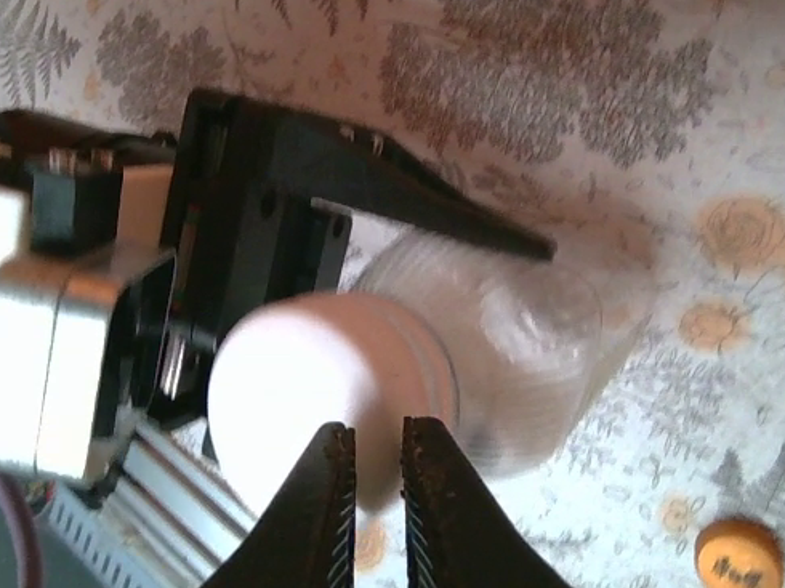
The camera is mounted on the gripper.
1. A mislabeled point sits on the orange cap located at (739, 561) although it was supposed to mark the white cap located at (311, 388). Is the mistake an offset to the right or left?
right
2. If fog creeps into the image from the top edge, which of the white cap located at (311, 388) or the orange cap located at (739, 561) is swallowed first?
the white cap
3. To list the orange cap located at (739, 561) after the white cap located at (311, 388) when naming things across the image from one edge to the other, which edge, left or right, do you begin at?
left
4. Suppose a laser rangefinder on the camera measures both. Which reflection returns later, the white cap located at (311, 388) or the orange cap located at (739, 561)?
the orange cap
